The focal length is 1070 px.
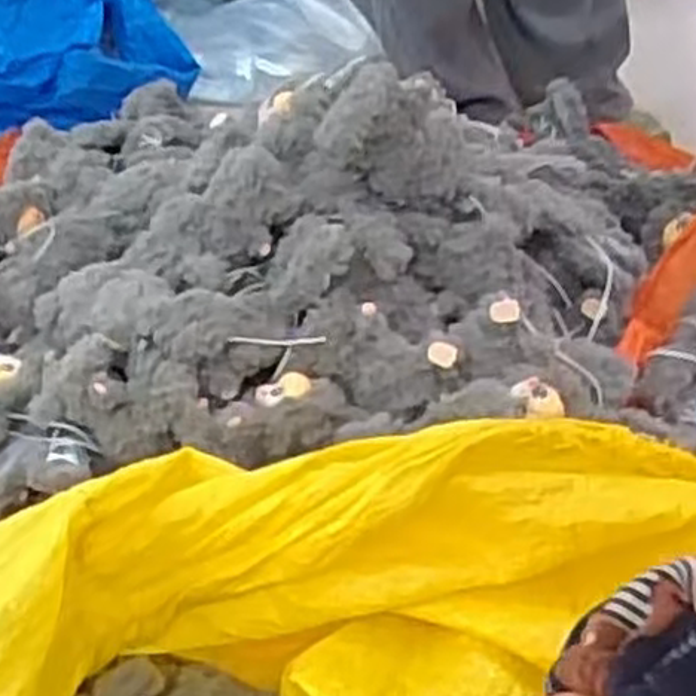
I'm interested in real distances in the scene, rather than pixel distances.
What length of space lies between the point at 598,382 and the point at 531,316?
8.3 centimetres

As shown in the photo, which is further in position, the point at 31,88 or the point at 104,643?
the point at 31,88

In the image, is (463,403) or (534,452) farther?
(463,403)

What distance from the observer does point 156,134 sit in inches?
49.91

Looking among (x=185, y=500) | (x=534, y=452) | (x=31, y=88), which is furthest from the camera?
(x=31, y=88)

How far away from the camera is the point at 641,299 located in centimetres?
116.9

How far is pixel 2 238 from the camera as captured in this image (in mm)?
1111

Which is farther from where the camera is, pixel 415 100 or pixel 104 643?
pixel 415 100

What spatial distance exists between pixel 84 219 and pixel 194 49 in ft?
2.979

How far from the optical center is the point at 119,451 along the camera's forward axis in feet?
3.105

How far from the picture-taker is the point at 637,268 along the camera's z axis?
1.148 meters

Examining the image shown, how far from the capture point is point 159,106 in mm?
1501

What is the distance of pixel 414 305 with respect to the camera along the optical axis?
0.998m

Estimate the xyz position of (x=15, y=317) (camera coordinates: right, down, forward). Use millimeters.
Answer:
(-339, -31, 1064)

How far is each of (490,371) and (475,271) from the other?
0.108 meters

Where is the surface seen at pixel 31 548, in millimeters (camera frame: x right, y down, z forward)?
(-186, 118, 613)

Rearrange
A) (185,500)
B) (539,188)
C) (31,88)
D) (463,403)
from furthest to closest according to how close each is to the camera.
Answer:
(31,88) > (539,188) > (463,403) > (185,500)

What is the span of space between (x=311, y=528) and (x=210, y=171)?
0.537 meters

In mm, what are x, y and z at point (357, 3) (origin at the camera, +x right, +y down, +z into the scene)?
(15, -584, 1820)

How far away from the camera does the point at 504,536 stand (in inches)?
21.64

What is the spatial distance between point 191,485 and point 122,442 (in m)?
0.316

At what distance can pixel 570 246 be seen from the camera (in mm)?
1100

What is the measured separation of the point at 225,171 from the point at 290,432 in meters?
0.261
